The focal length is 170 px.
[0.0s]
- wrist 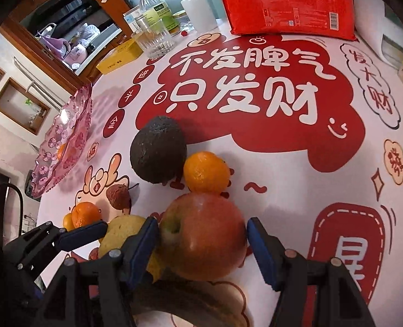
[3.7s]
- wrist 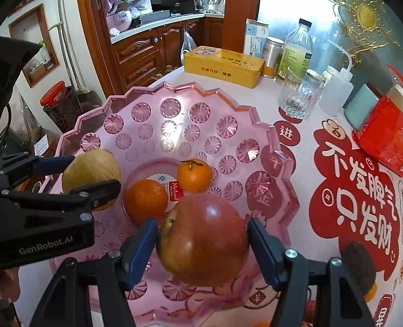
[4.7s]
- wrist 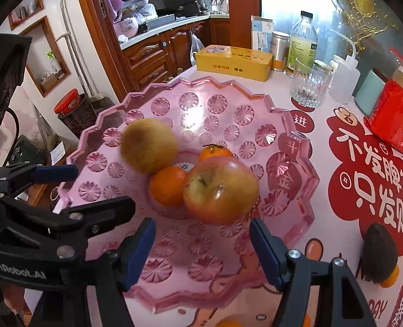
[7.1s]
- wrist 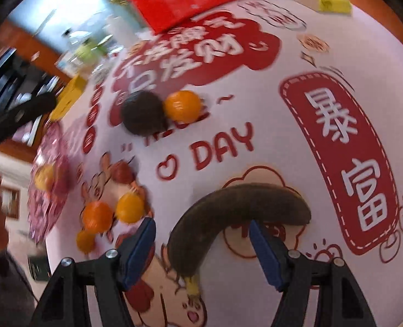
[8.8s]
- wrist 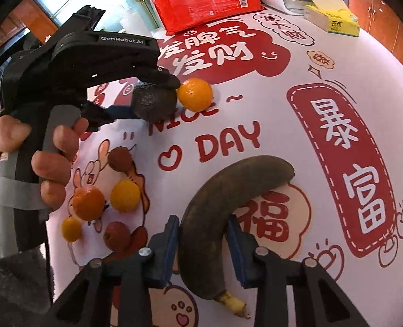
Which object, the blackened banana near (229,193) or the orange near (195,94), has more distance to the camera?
The orange
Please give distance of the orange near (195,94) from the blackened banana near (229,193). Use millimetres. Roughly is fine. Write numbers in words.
One hundred eleven millimetres
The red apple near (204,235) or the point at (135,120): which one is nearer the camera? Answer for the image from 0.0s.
The red apple near (204,235)
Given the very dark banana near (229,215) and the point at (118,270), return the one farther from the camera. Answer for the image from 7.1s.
The very dark banana near (229,215)
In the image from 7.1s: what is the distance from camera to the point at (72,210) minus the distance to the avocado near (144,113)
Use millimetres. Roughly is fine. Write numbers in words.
Eighty millimetres
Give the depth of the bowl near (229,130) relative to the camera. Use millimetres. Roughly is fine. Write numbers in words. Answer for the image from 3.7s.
Two hundred four millimetres
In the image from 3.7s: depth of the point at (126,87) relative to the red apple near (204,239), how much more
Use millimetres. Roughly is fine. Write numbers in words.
Nine hundred fifty-six millimetres
